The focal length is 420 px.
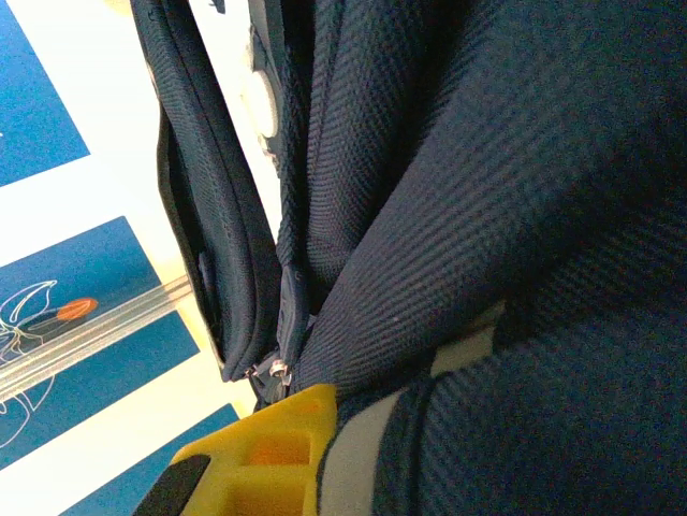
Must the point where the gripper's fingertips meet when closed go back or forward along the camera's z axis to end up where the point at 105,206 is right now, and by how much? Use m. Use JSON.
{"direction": "forward", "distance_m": 0.444}

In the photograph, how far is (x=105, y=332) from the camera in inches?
29.46

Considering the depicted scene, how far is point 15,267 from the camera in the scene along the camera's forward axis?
0.529 m

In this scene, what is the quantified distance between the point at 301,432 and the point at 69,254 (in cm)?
61.6

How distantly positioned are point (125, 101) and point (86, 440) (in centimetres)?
56.2

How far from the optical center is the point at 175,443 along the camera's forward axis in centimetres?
70.6

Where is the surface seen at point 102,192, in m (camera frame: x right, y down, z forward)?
(-0.294, -0.080, 0.515)

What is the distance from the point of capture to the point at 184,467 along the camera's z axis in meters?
0.060

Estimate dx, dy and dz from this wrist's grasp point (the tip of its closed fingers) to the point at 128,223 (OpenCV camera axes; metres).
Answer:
(-0.300, -0.083, 0.494)

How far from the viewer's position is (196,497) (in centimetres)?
5.4

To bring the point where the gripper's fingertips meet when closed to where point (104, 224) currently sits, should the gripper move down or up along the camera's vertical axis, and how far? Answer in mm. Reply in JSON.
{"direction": "up", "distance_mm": 79}

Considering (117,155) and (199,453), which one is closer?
(199,453)

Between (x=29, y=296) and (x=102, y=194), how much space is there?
0.208 meters

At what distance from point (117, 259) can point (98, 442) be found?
310 mm

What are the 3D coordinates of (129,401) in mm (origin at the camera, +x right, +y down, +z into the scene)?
(-366, 247, 722)

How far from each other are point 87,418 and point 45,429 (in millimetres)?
62

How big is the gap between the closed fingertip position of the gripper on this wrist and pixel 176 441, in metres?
0.728

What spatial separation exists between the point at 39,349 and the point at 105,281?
18.2 cm

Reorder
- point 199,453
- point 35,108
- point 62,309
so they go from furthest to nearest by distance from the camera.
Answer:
point 62,309 → point 35,108 → point 199,453

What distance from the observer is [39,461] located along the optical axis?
2.179ft

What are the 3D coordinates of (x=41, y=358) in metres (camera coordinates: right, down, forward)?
(-0.510, 0.170, 0.710)

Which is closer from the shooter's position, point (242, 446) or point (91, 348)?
point (242, 446)

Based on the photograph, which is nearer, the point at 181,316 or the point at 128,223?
the point at 128,223

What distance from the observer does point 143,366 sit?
2.459 feet

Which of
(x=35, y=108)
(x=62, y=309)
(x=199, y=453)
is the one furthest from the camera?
(x=62, y=309)

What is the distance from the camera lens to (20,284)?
0.559 m

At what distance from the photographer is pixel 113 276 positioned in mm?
673
